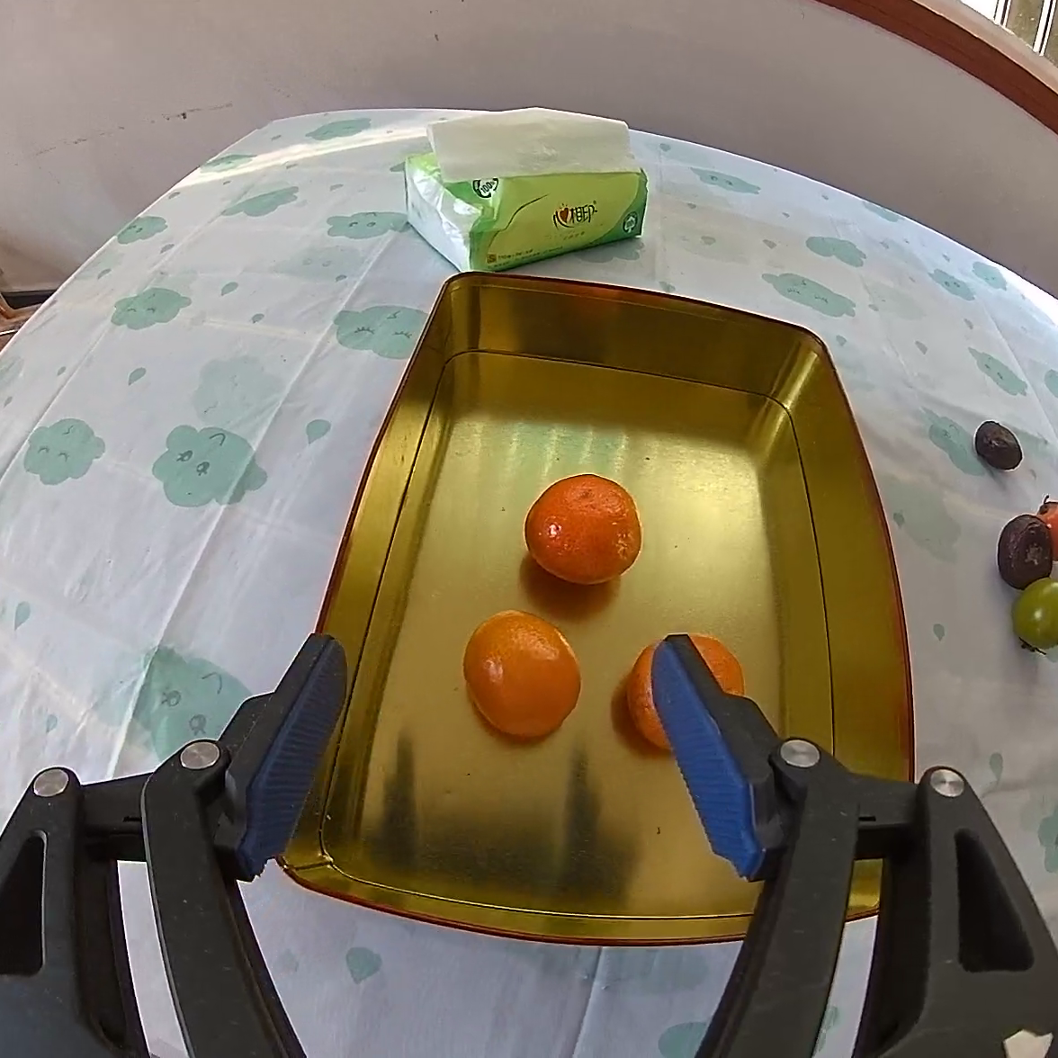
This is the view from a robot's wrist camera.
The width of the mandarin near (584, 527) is 3.9 centimetres.
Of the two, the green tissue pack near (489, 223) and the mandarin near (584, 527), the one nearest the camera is the mandarin.
